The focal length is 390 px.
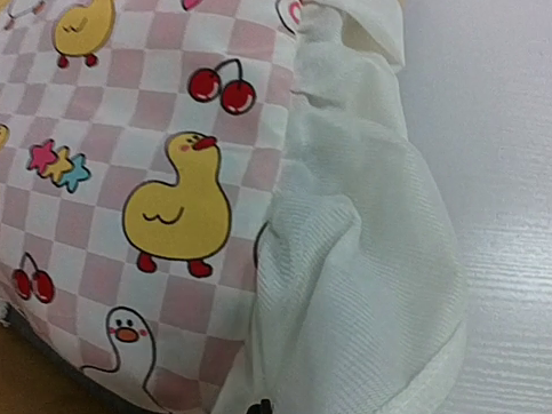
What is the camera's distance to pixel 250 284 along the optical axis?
4.71 inches

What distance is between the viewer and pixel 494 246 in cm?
21.1

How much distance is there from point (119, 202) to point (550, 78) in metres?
0.284

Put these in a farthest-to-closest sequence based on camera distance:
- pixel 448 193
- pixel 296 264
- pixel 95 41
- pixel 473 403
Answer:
pixel 448 193 → pixel 473 403 → pixel 95 41 → pixel 296 264

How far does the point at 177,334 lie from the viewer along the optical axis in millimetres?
124

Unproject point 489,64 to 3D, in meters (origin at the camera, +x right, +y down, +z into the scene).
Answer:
(0.154, -0.104, 0.240)

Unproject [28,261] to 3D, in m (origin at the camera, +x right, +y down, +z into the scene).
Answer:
(-0.100, 0.021, 0.134)

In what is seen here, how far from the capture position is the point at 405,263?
0.109m

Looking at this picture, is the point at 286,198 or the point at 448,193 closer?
the point at 286,198

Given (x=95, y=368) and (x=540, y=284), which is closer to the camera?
(x=95, y=368)

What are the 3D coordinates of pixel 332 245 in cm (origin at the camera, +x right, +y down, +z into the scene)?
(1.6, 1.1, 11.3)

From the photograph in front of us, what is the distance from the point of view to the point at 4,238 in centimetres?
13.6

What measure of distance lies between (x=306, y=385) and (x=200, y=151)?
8.1 cm

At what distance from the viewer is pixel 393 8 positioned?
15.1cm

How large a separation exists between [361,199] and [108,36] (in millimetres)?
118

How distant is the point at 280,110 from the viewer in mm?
128

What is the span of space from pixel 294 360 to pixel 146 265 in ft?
0.198

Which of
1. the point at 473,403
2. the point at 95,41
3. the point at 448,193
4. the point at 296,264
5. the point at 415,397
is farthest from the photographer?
the point at 448,193

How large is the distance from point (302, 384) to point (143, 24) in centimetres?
13.7

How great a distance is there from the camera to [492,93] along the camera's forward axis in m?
0.234

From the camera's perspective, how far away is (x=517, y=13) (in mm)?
242

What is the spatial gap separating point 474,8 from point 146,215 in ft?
0.941
